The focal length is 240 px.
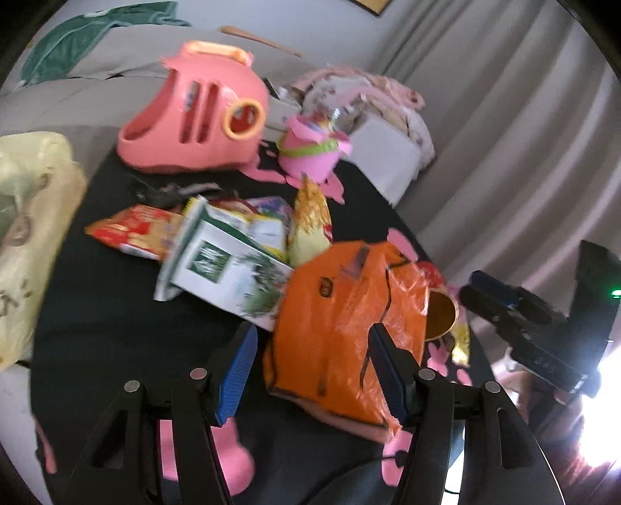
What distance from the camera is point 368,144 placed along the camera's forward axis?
2.032 feet

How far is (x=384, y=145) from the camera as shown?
63.3 centimetres

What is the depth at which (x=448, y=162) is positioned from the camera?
0.694m

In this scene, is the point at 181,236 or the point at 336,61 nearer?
the point at 181,236

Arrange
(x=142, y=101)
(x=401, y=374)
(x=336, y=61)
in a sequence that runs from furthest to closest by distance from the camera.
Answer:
1. (x=336, y=61)
2. (x=142, y=101)
3. (x=401, y=374)

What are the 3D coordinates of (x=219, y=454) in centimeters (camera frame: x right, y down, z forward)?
(-5.8, 12.2, 10.7)

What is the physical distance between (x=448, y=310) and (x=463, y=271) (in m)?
0.447

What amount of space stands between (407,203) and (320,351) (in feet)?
2.796

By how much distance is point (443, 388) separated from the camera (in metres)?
0.063

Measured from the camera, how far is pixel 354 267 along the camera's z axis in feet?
0.513

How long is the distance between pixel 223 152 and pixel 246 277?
192mm

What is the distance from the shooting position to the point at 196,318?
164 millimetres

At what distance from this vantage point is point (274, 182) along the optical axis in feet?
1.117

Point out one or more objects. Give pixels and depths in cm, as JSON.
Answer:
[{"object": "orange plastic bag", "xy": [342, 311], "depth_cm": 13.8}, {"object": "pink toy carrier", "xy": [194, 113], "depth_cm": 20.3}, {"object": "black table", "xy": [117, 330], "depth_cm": 12.5}]

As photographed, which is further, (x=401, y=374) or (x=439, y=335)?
(x=439, y=335)

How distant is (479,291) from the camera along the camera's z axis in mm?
148

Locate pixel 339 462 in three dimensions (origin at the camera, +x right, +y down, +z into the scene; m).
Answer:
(0.021, 0.150, 0.133)

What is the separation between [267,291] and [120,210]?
7.30 inches
